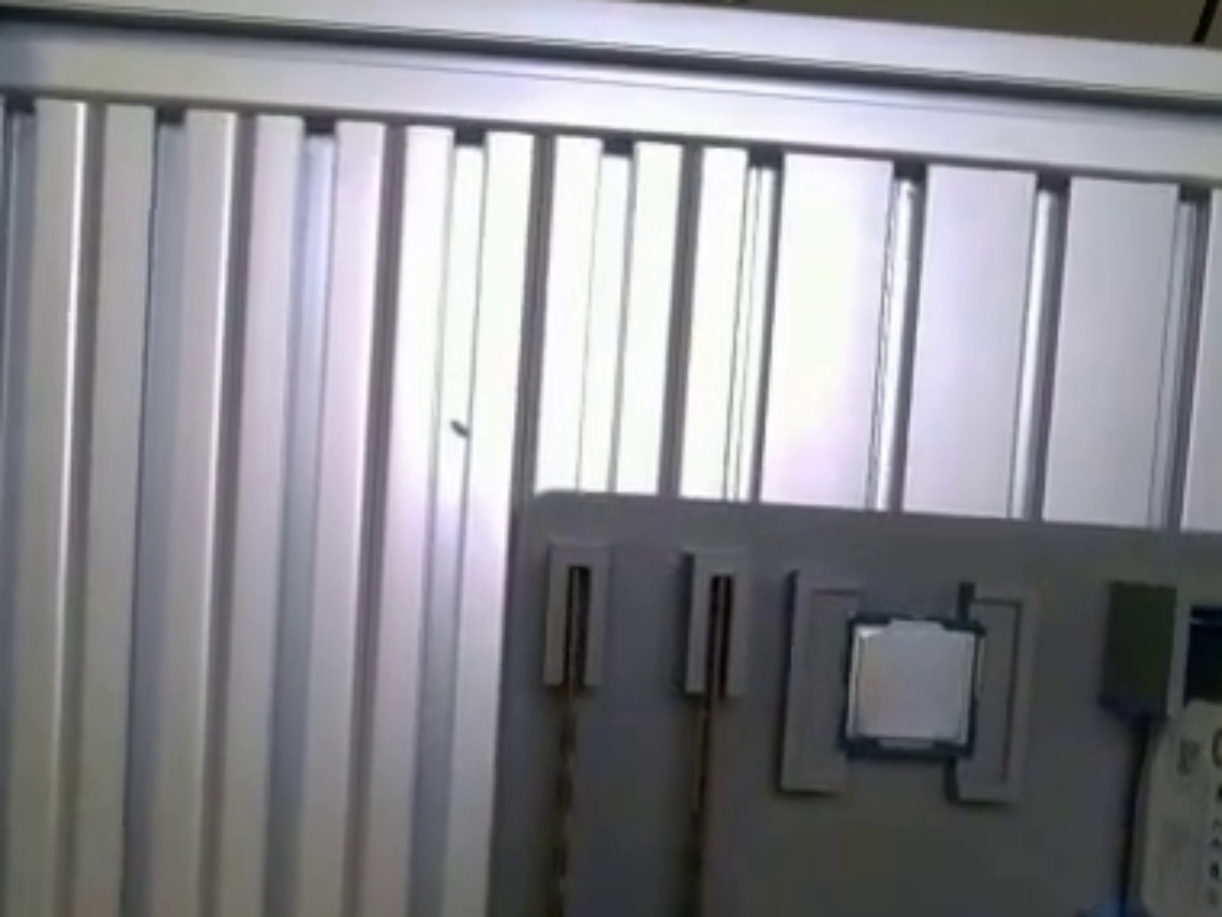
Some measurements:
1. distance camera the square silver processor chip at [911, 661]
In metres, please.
The camera is separated from the square silver processor chip at [911, 661] by 0.333 metres.
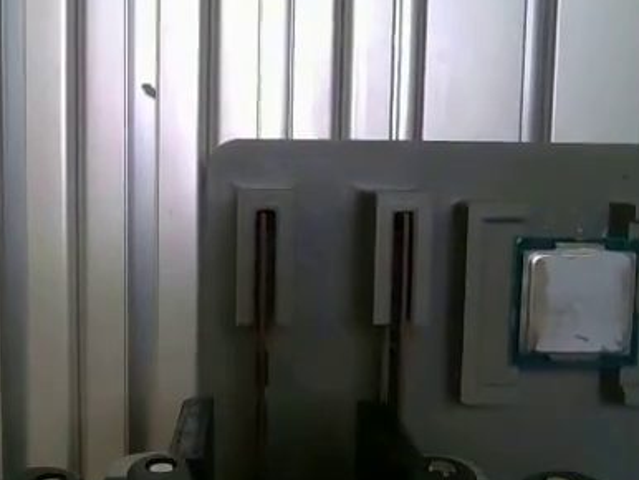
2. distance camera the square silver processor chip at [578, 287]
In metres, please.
The camera is separated from the square silver processor chip at [578, 287] by 0.182 metres.
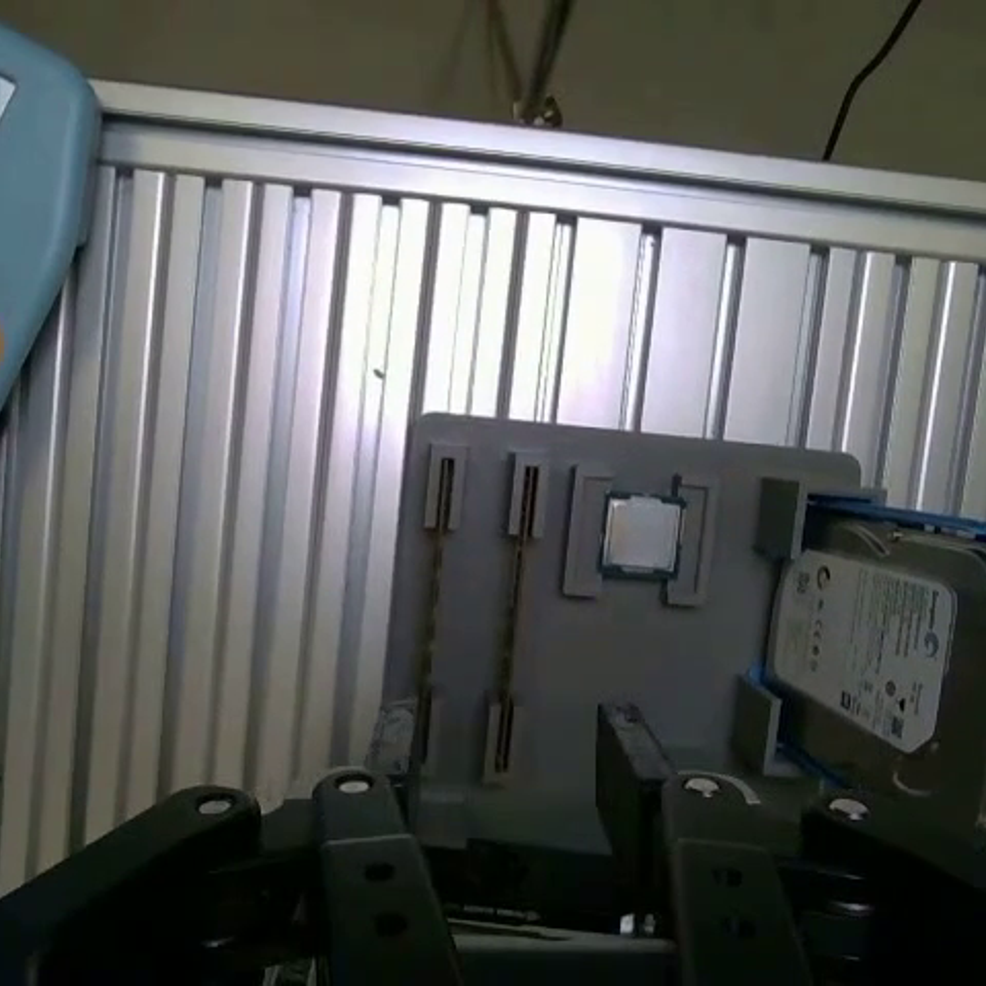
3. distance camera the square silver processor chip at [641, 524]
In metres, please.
The camera is separated from the square silver processor chip at [641, 524] by 0.359 metres.
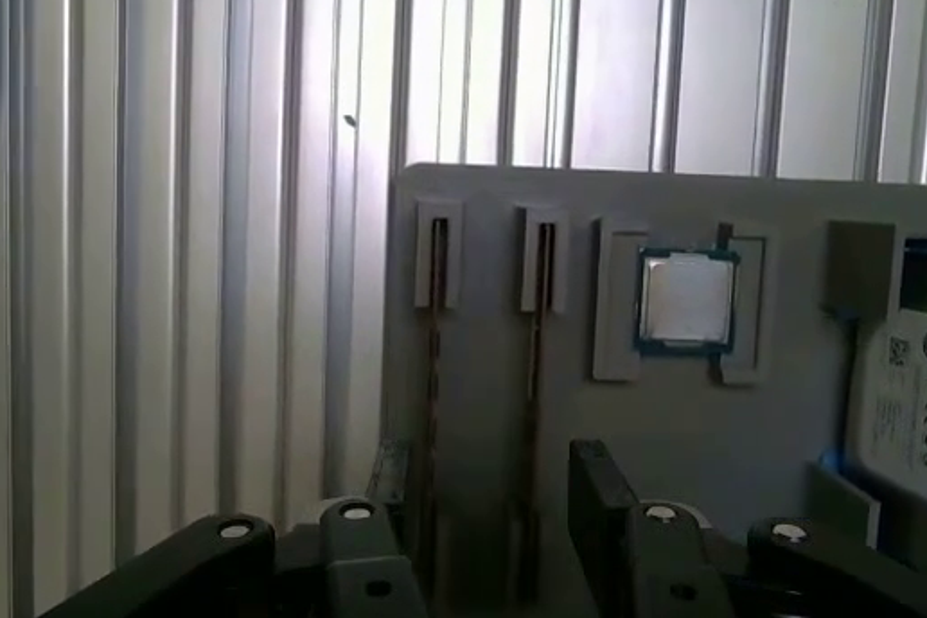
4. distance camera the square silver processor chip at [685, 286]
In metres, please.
The camera is separated from the square silver processor chip at [685, 286] by 0.251 metres.
